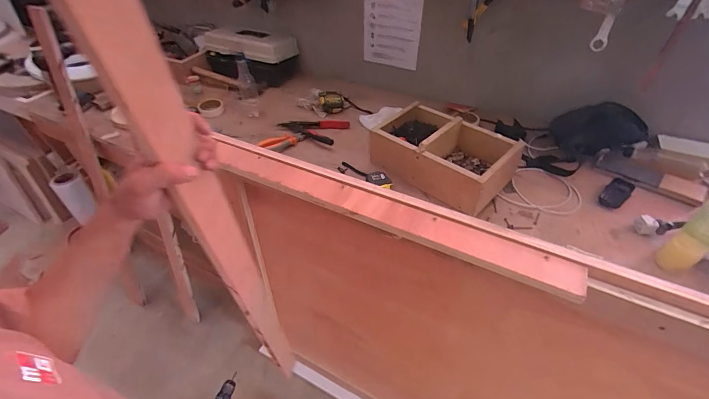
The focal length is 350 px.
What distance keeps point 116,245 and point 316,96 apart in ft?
3.173

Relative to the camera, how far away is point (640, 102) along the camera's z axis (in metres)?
0.936

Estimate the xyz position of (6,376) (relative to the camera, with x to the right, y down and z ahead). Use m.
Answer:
(-0.214, 0.109, 0.213)

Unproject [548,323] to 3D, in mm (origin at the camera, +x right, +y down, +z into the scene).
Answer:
(367, 235, 658)

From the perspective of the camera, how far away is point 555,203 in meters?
0.881

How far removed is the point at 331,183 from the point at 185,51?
1265 mm

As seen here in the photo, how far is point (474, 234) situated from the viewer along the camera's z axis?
1.954 ft

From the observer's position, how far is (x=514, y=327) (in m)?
0.720

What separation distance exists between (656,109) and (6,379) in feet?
4.301

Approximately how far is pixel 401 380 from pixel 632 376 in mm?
637

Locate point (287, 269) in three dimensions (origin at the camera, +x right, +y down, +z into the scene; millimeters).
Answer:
(-201, 210, 1042)

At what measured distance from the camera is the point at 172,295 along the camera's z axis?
1.644 meters

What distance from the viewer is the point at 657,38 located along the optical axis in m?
0.790

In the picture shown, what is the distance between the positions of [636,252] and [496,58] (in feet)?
2.117

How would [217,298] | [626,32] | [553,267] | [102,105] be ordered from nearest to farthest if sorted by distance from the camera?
[553,267] < [626,32] < [102,105] < [217,298]

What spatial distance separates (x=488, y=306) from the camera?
0.709 meters

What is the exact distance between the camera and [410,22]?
1180 millimetres

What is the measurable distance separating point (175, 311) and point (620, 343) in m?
1.697

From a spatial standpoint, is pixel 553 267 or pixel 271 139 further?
pixel 271 139

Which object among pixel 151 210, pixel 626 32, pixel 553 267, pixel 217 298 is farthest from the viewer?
pixel 217 298

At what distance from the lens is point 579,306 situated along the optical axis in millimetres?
574

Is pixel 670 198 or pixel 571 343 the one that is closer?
pixel 571 343

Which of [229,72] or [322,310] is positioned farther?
[229,72]
